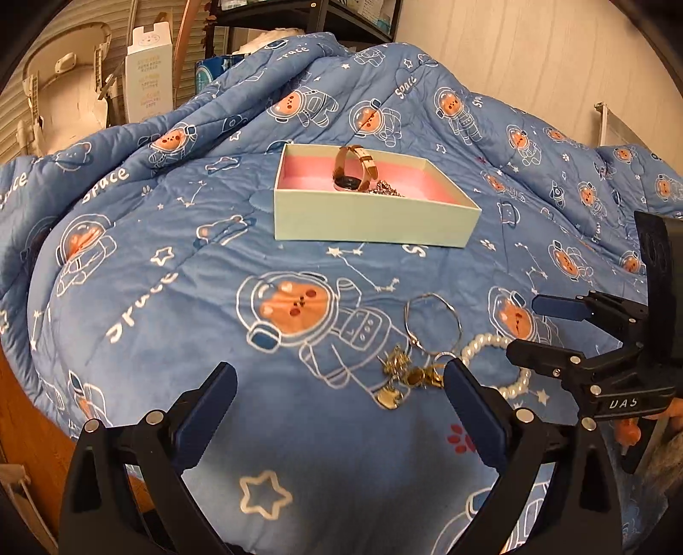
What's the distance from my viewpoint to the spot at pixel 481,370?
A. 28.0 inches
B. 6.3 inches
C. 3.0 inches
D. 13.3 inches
B
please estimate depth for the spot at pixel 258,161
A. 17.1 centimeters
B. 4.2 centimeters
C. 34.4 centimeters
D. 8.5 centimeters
C
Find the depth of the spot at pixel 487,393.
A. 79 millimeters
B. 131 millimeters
A
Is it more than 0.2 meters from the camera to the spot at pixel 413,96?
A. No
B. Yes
B
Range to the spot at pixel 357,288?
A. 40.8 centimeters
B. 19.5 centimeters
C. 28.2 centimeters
B
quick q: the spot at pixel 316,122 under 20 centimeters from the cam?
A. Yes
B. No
B
